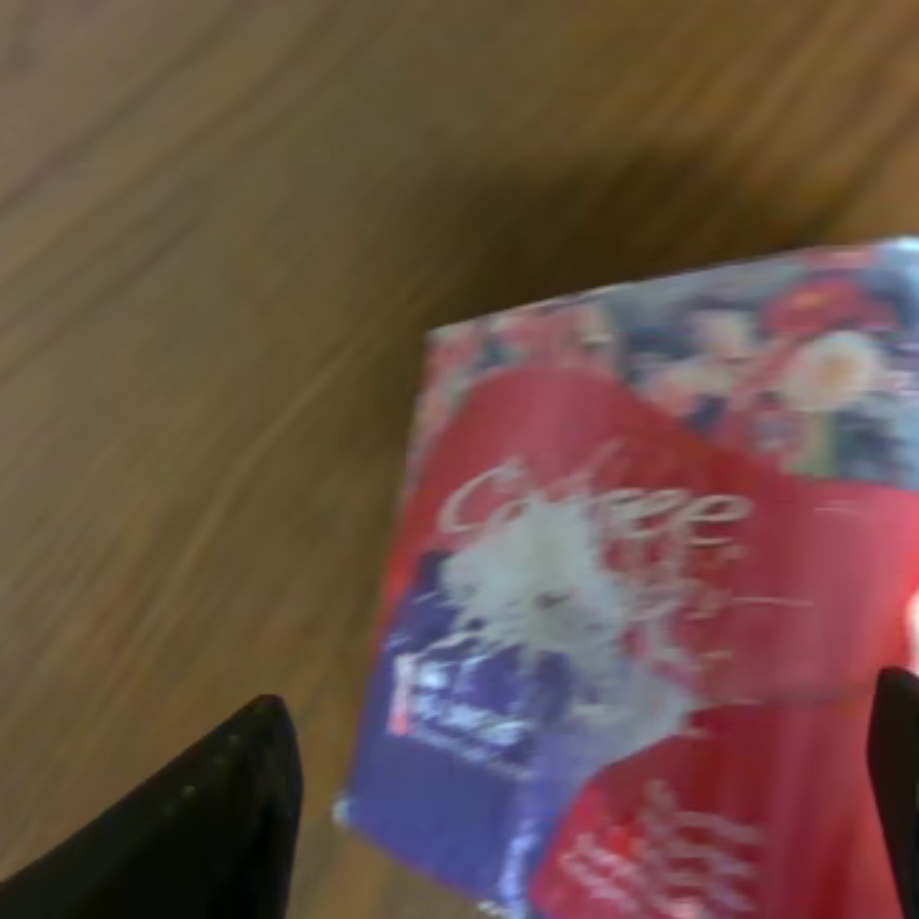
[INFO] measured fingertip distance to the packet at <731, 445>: 0.059m
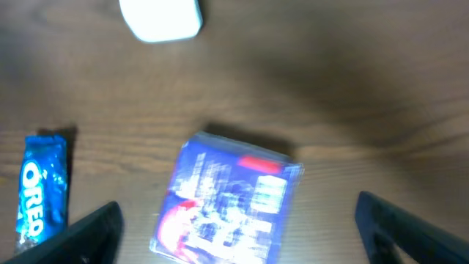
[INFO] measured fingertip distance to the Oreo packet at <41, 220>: 0.300m
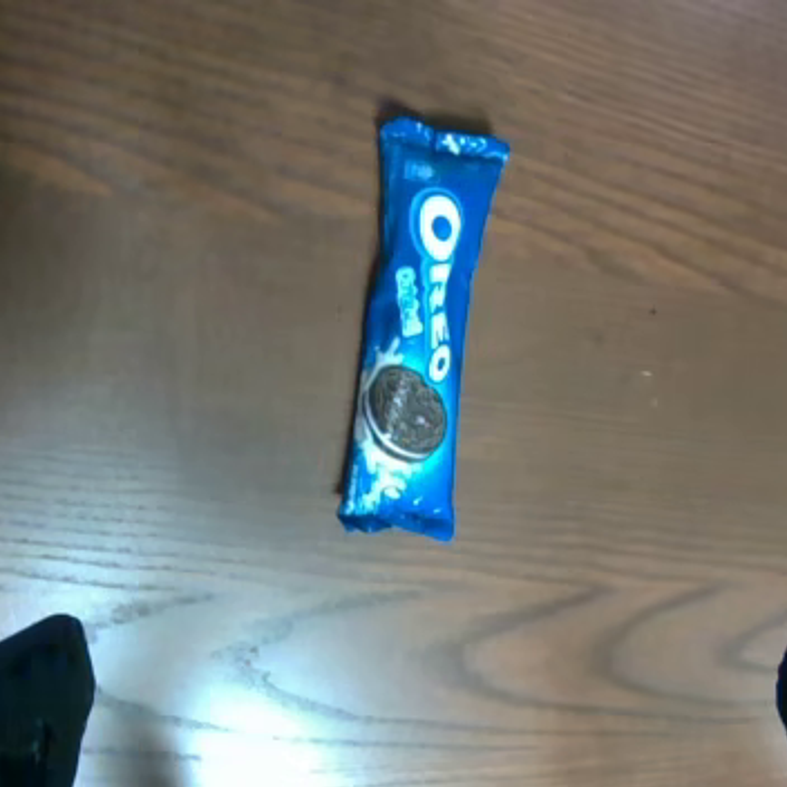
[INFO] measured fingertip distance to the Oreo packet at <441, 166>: 0.287m
